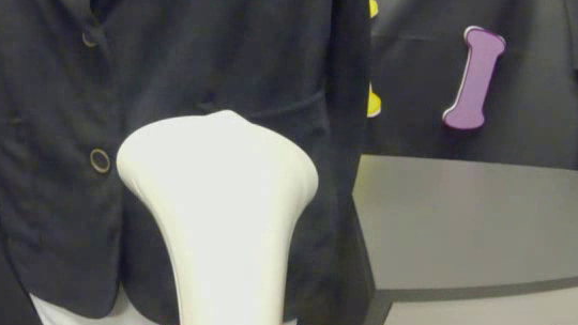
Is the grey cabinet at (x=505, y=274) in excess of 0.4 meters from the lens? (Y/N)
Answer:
N
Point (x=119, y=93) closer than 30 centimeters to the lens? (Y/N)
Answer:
Y
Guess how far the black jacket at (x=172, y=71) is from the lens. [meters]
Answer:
around 0.254 meters
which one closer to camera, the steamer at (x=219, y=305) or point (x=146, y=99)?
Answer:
the steamer at (x=219, y=305)
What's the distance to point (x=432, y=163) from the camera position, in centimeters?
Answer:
around 48.1 centimeters
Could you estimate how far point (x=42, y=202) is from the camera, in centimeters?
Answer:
around 26.6 centimeters
